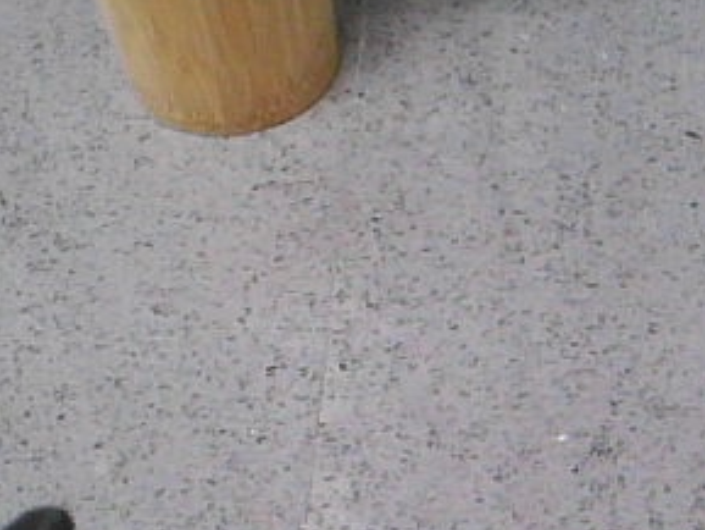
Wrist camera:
pixel x=562, y=330 range from camera:
37 cm.
camera range to pixel x=452, y=448:
35 cm.
viewer distance to pixel x=589, y=235:
39 cm.
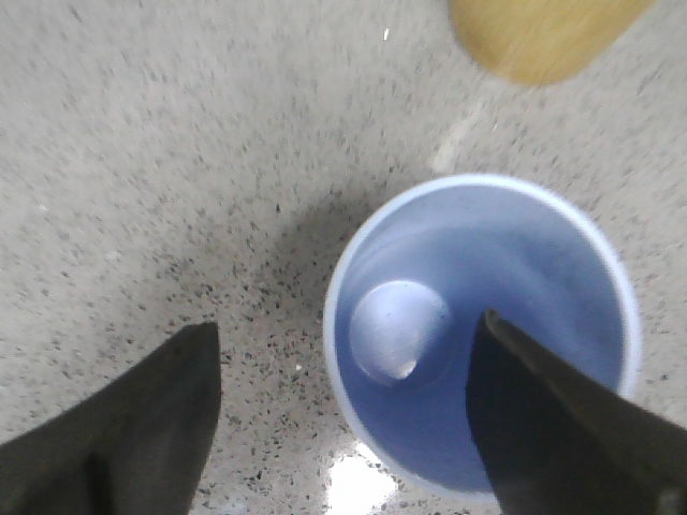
pixel x=178, y=137 range from camera:
24 cm.
camera range to pixel x=396, y=353:
23 cm.
viewer distance to pixel x=551, y=414:
8 cm.
